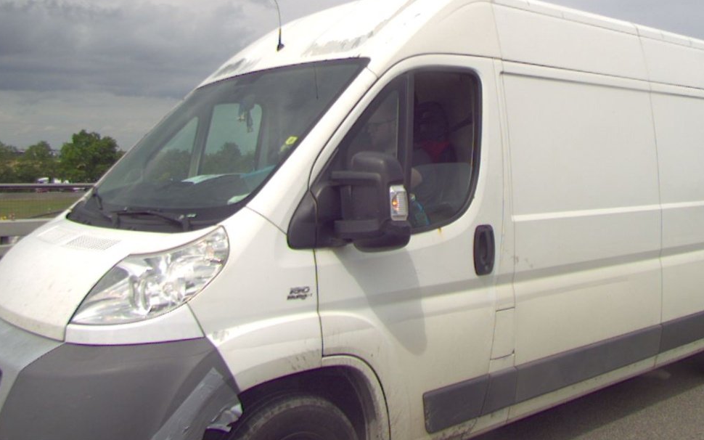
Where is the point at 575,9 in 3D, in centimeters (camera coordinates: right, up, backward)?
(125, 113, -392)

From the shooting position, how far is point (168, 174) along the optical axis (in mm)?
4143

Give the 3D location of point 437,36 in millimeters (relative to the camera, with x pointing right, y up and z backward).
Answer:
(401, 826, -3315)

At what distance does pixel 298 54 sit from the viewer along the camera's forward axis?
4127 mm

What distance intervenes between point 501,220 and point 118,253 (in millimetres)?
1766

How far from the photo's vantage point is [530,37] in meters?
3.63

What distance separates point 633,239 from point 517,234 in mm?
1063

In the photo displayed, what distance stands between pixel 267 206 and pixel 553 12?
1.94 metres

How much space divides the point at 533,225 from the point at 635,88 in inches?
51.1

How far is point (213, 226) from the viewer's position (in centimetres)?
320

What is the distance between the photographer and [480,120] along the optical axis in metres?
3.83

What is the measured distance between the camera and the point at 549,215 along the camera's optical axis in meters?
3.62

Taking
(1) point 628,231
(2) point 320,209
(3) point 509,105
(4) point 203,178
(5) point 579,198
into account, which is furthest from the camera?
(4) point 203,178

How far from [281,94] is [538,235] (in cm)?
196

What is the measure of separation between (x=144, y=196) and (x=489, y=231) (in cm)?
204

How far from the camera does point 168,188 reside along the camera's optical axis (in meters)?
4.01

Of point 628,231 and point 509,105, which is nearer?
point 509,105

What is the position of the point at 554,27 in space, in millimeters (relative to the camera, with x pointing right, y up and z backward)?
(1088, 990, -3769)

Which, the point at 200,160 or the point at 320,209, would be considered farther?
the point at 200,160

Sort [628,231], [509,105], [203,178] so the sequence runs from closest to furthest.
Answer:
[509,105]
[628,231]
[203,178]

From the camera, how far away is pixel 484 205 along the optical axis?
328 centimetres

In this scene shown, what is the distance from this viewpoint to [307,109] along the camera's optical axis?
11.9ft

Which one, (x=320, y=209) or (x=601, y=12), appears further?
(x=601, y=12)
